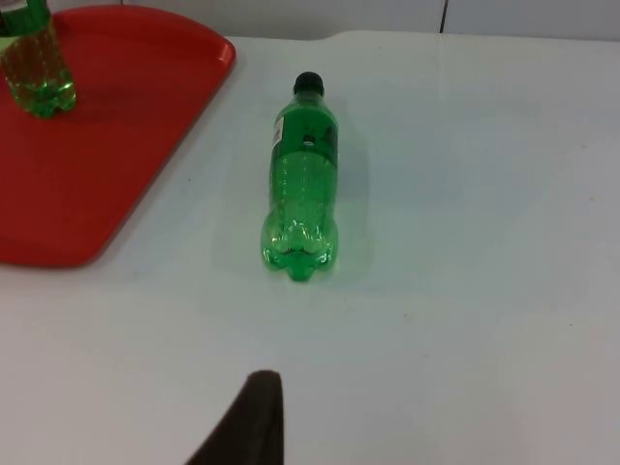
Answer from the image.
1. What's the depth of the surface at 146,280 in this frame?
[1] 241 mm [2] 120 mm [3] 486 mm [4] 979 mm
3
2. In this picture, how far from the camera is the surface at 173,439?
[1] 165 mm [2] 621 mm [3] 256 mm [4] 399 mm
4
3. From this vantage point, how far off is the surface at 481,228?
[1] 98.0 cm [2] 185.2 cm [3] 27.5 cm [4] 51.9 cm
4
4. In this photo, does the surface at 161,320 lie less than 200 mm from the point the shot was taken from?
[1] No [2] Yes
1
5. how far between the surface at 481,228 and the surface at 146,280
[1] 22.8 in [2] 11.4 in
2
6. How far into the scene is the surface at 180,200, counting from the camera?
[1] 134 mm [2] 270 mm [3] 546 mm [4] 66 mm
3
